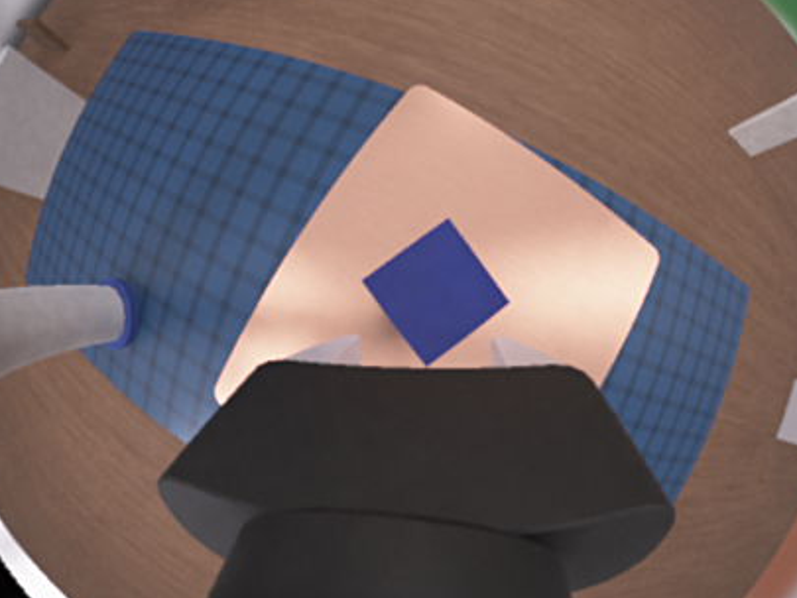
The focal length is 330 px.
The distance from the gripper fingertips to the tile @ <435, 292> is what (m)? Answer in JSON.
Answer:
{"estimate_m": 0.170}
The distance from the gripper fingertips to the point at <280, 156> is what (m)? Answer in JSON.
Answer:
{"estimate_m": 0.286}
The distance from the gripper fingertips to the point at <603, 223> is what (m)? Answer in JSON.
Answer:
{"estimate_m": 0.298}
